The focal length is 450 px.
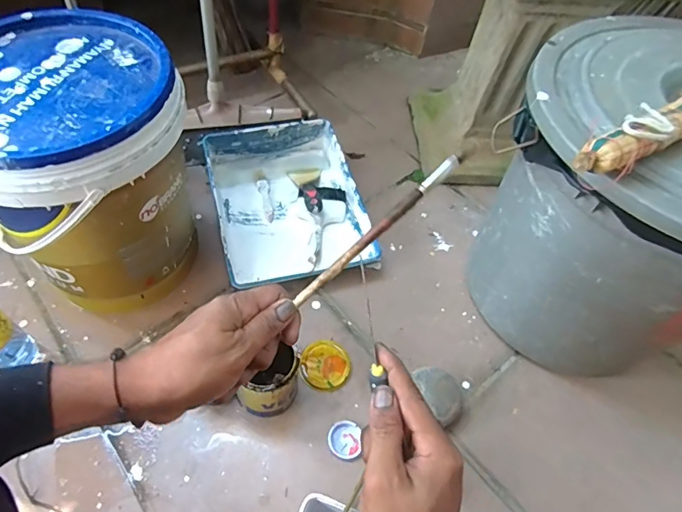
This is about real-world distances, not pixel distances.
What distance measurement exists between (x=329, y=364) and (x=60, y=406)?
0.50 meters

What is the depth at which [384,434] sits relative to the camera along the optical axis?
13.07 inches

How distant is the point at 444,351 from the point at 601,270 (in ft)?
0.97

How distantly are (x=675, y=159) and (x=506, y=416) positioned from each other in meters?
0.43

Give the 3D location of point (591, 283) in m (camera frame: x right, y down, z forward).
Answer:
(0.310, 0.033, 0.599)

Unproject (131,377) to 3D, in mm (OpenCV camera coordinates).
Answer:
(-139, 80, 292)

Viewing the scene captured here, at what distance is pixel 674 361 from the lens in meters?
0.82

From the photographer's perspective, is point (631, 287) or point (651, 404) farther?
point (651, 404)

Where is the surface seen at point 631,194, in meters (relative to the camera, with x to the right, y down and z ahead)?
(0.286, -0.062, 0.476)

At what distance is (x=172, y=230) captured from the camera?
0.68 meters

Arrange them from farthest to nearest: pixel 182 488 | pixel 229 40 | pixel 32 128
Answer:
1. pixel 229 40
2. pixel 182 488
3. pixel 32 128

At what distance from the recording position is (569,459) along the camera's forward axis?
2.298 ft

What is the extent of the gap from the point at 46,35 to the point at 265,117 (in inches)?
18.49

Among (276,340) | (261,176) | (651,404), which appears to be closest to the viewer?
(276,340)

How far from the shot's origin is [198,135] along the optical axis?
96.8 centimetres

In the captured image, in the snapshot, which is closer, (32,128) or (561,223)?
(32,128)

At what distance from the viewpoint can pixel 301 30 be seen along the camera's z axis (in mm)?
1268

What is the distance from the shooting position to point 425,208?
95.7 cm

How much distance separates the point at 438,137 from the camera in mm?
1020

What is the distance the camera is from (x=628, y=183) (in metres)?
0.48

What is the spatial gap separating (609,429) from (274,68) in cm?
98.3

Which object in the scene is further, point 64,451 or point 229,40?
point 229,40

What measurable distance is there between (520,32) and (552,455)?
721 mm
